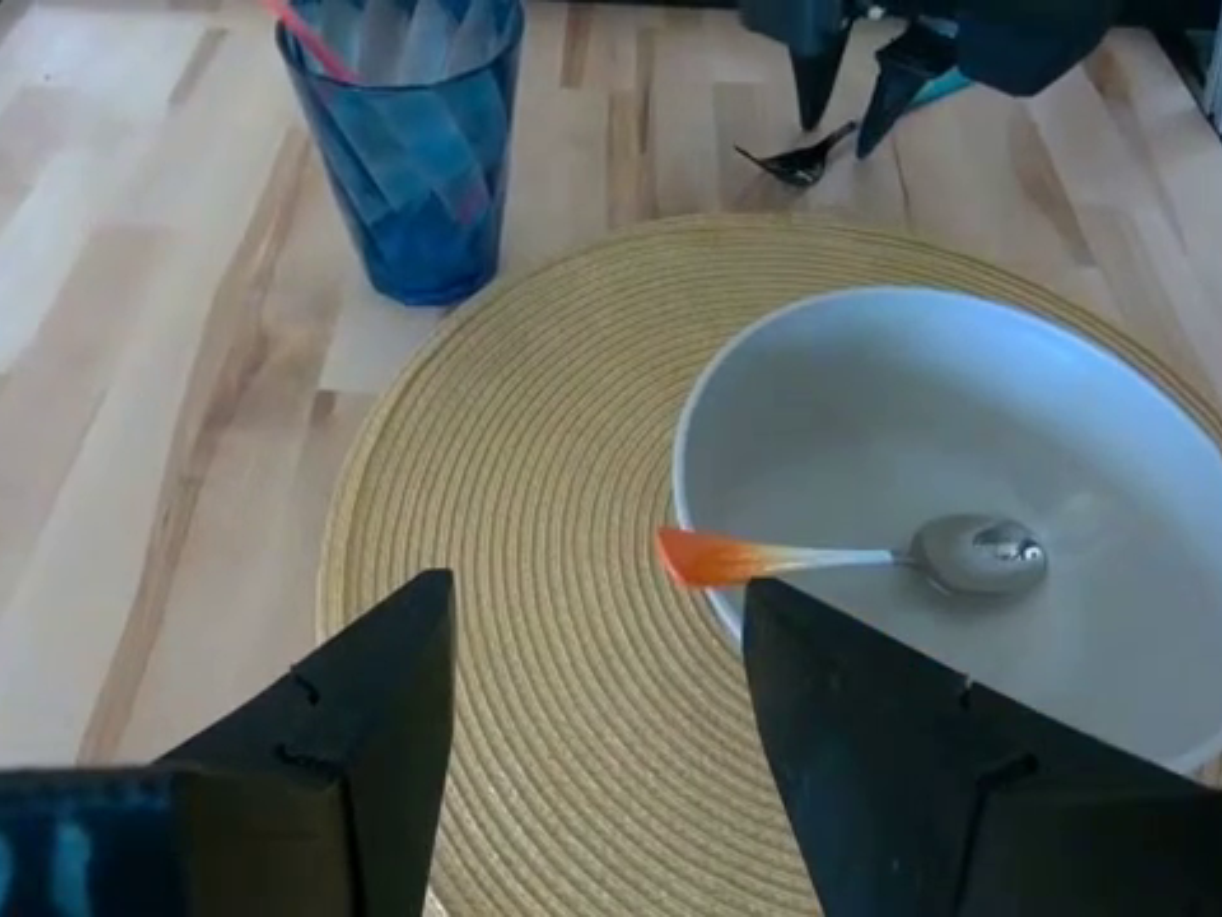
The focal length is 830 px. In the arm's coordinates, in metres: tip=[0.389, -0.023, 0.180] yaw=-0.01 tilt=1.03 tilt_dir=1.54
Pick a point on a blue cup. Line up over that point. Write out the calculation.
Blue cup: at (406, 141)
Going straight down, the gripper lands at: (558, 895)
Error right in the image ≈ -0.054 m
Error up in the image ≈ 0.220 m
Image right, in the arm's axes = (cos(yaw), sin(yaw)) = (cos(-0.01), sin(-0.01)) = (1.000, -0.010)
Image up, in the arm's axes = (-sin(yaw), cos(yaw)) = (0.010, 1.000)
Move = error right * image right + error up * image up = -0.054 * (1.000, -0.010) + 0.220 * (0.010, 1.000) = (-0.052, 0.221) m
Target = tip + move = (0.389, -0.023) + (-0.052, 0.221) = (0.337, 0.198) m
Distance to move = sqrt((-0.052)^2 + 0.221^2) = 0.227 m
Lined up before moving (within 0.02 m)? 0.227 >= 0.02, so no
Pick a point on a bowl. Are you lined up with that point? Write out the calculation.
Bowl: at (1139, 436)
Going straight down, the gripper lands at: (558, 895)
Error right in the image ≈ 0.191 m
Error up in the image ≈ 0.121 m
Image right, in the arm's axes = (cos(yaw), sin(yaw)) = (cos(-0.01), sin(-0.01)) = (1.000, -0.010)
Image up, in the arm's axes = (-sin(yaw), cos(yaw)) = (0.010, 1.000)
Move = error right * image right + error up * image up = 0.191 * (1.000, -0.010) + 0.121 * (0.010, 1.000) = (0.192, 0.119) m
Target = tip + move = (0.389, -0.023) + (0.192, 0.119) = (0.581, 0.096) m
Distance to move = sqrt(0.192^2 + 0.119^2) = 0.226 m
Lined up (within 0.02 m)? 0.226 >= 0.02, so no
